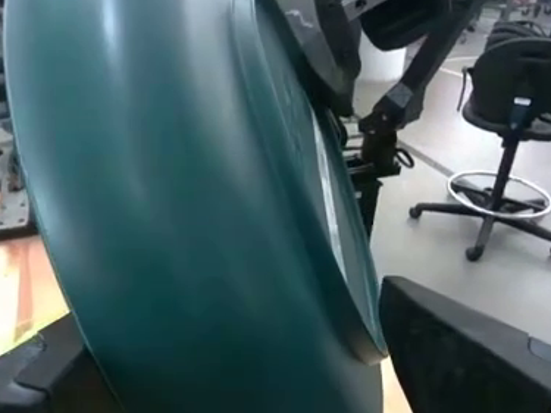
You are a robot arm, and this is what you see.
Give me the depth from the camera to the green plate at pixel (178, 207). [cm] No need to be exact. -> Approximately 7 centimeters.
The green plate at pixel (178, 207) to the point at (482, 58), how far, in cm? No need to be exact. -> That's roughly 211 centimeters.
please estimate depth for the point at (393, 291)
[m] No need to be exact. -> 0.10 meters, roughly.
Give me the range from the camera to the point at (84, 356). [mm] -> 67 millimeters from the camera.
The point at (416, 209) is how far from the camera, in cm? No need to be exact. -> It's about 250 centimeters away.
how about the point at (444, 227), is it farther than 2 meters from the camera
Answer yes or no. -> yes
